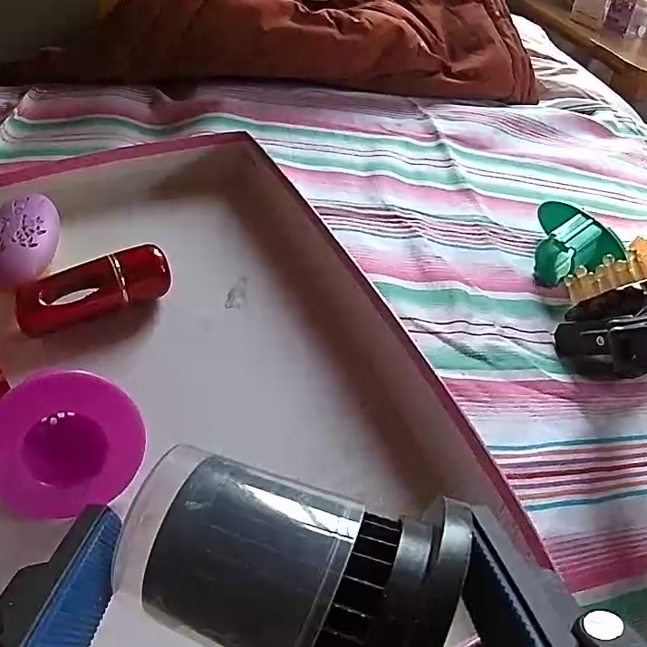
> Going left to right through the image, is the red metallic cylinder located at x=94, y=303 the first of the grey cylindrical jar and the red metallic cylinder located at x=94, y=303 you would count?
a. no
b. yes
b.
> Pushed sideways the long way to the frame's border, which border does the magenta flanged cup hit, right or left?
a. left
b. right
b.
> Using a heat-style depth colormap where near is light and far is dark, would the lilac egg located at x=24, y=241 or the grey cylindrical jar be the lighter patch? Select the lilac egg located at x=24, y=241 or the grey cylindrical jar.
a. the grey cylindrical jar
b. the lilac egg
a.
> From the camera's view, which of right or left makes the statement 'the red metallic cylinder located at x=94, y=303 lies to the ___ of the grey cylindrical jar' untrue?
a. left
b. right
b.
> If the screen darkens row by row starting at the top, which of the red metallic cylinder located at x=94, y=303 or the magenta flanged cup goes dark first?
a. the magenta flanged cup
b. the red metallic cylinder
b.
